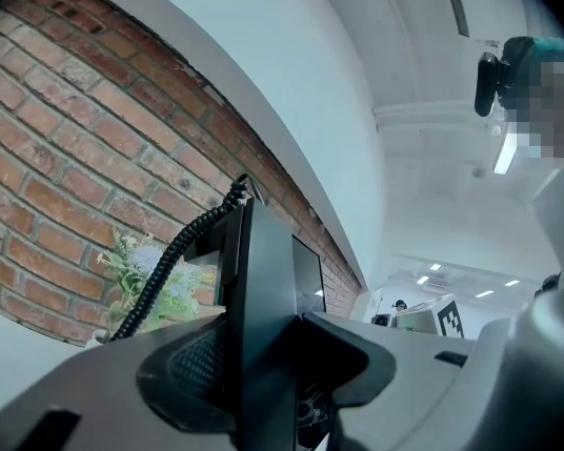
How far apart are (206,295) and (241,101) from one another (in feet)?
1.701

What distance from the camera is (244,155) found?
44.5 cm

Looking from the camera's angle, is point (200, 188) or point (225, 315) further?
point (200, 188)

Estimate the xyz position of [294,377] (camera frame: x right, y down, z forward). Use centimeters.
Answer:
(1.1, 10.9, 8.6)

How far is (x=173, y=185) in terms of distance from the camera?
0.304 metres

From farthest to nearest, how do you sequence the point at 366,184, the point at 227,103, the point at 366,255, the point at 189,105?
1. the point at 366,255
2. the point at 366,184
3. the point at 227,103
4. the point at 189,105

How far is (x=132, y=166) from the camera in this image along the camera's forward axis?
232 mm

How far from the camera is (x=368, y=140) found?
3.561 ft

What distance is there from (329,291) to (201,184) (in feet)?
3.760

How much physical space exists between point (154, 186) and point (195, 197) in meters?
0.098

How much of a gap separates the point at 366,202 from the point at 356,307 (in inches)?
73.96

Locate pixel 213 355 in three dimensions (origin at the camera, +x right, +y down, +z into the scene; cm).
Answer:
(-3.8, 7.4, 6.8)

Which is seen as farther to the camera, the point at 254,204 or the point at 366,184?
the point at 366,184

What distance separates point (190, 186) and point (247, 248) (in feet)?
1.075

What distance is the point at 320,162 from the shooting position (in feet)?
1.671

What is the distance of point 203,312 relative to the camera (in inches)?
14.99

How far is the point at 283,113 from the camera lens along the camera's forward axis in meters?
0.353

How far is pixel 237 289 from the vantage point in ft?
0.292

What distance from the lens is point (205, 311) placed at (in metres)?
0.386

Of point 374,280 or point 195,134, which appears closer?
point 195,134

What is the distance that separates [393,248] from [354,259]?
5.851 feet

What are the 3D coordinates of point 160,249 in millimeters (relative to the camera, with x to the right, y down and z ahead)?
(-268, 50, 291)

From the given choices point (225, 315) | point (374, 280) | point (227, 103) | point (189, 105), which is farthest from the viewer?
point (374, 280)
